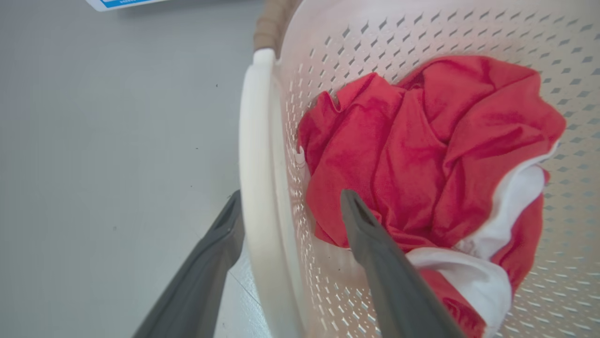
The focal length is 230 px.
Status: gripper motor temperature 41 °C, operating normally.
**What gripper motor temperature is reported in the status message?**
41 °C

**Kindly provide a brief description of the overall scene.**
The photo looks down on a pale perforated basket holding crumpled red and white fabric. Two dark gripper fingers extend from the bottom edge, one on either side of the basket's rim. A plain grey surface occupies the left side, with part of a white and blue object at the top edge.

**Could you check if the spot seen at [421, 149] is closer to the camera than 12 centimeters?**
no

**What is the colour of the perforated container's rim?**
White or cream

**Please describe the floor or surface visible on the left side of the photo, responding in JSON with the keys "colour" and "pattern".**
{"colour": "grey", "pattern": "mostly plain"}

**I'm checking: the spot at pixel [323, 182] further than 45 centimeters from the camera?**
no

